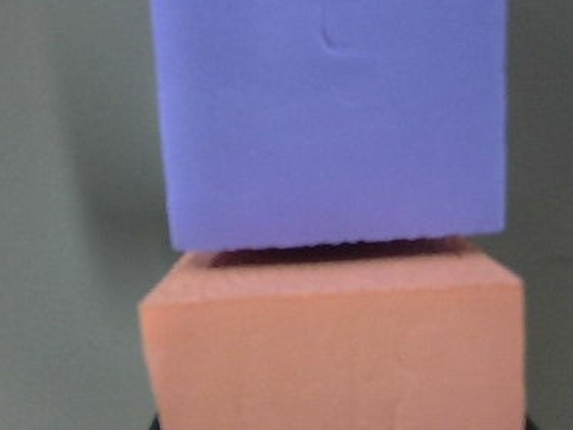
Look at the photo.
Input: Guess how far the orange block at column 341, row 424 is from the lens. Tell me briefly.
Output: It's 11.2 centimeters away.
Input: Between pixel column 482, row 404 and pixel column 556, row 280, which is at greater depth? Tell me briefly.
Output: Pixel column 556, row 280 is farther.
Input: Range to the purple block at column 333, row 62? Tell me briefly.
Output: About 10.7 centimeters from the camera.
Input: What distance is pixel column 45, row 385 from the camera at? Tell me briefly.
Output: Approximately 19.0 centimeters.
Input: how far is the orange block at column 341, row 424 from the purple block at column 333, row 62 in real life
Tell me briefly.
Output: My estimate is 5.6 centimeters.
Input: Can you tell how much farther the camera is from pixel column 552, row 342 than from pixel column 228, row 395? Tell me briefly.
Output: Roughly 7.7 centimeters farther from the camera.
